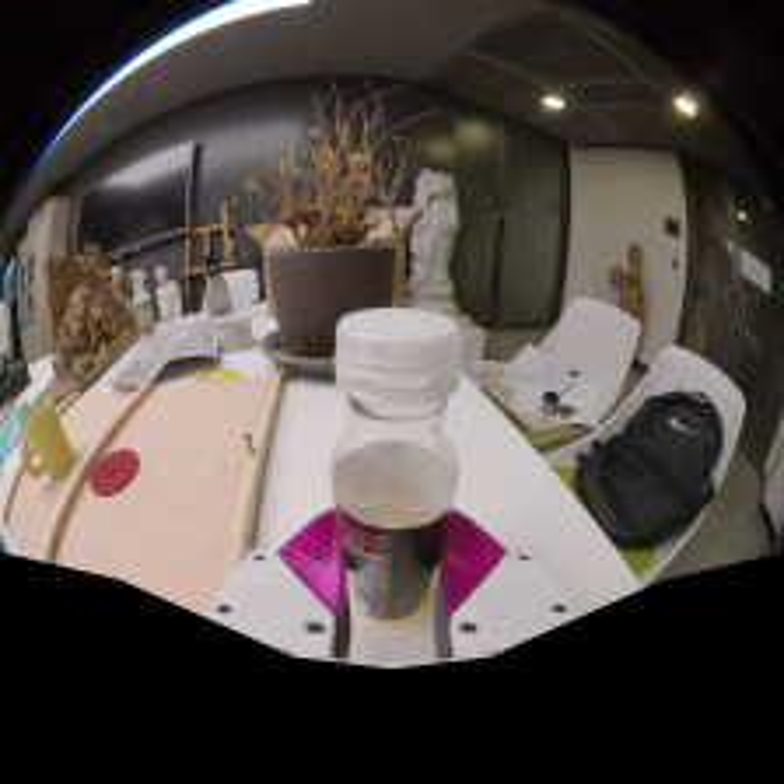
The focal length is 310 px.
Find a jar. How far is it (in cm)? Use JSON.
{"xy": [393, 467], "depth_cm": 9.3}
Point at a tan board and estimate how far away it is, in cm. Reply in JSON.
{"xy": [187, 519], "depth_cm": 21.6}
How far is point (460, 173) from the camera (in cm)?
249.3
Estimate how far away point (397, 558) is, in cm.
10.5
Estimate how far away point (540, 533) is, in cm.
22.6
